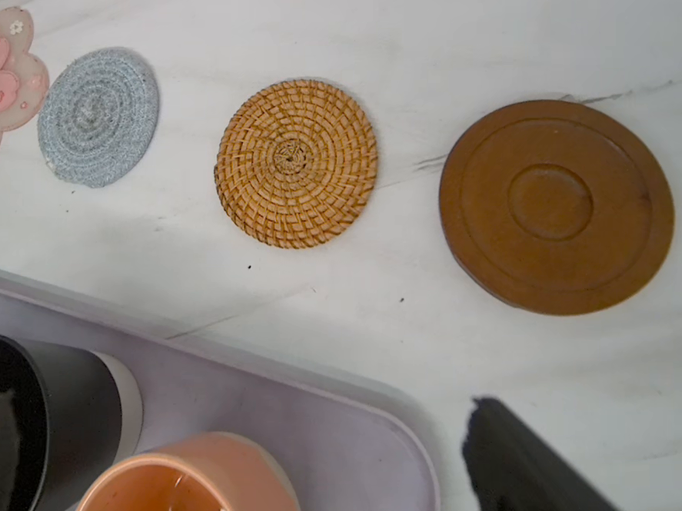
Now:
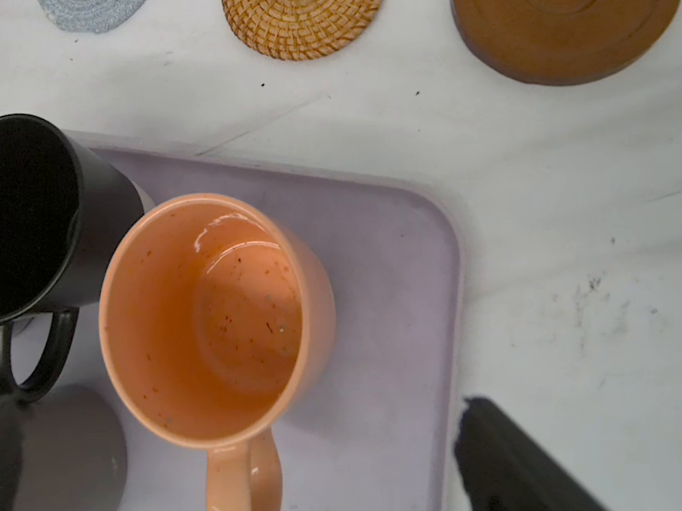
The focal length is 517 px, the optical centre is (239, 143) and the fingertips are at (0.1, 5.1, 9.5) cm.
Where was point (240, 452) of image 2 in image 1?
out of view
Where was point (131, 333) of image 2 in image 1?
out of view
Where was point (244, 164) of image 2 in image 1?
[225, 359]
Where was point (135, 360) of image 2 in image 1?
out of view
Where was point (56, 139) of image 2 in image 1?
[28, 367]
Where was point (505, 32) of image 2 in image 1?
[491, 251]
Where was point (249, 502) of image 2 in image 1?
out of view
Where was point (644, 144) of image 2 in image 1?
[633, 394]
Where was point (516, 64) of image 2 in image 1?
[501, 287]
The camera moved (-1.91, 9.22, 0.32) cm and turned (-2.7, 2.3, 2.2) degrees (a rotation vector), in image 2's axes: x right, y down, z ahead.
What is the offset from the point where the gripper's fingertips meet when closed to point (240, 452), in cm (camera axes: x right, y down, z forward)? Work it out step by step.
In image 1: out of view, so can't triangulate
Depth ≈ 19.4 cm
Right of the camera ≈ 0.0 cm
Down from the camera ≈ 10.8 cm
From the fingertips = (right, down, depth) - fingertips = (0.0, 10.8, 19.4) - (0.1, 5.1, 9.5) = (-0.1, 5.7, 9.9) cm
Would closing now pinch that exact spot? no
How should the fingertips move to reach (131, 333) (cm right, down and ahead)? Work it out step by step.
In image 1: out of view, so can't triangulate
Depth ≈ 22.6 cm
Right of the camera ≈ -4.7 cm
Down from the camera ≈ 7.7 cm
From the fingertips = (right, down, depth) - fingertips = (-4.7, 7.7, 22.6) - (0.1, 5.1, 9.5) = (-4.8, 2.6, 13.1) cm
Would closing now pinch that exact spot? no
